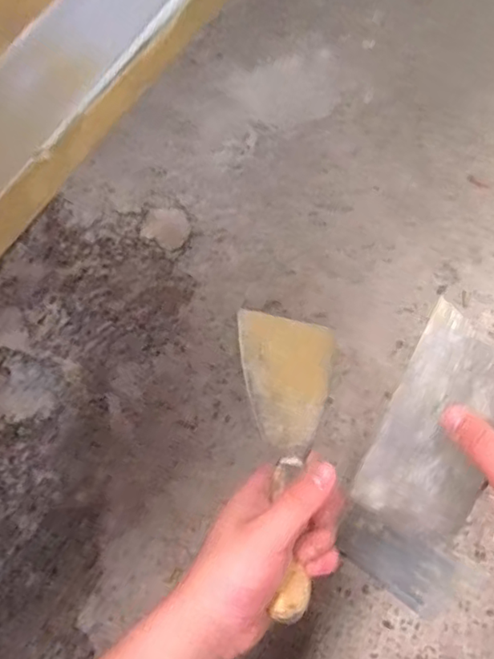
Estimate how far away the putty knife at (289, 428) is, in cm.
41.6
